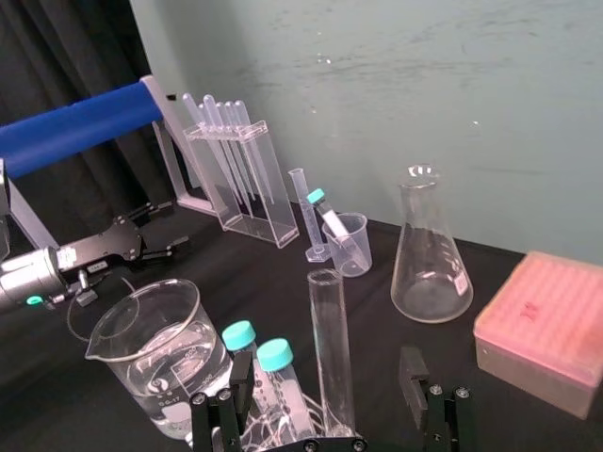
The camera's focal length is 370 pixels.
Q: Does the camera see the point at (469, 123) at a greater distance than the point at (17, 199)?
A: yes
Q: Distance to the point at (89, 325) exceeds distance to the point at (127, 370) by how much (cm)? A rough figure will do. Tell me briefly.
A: Around 25 centimetres deeper.
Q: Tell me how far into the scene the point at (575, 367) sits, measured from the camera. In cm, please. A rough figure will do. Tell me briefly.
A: Roughly 26 centimetres.
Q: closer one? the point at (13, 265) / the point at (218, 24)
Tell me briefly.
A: Closer: the point at (13, 265)
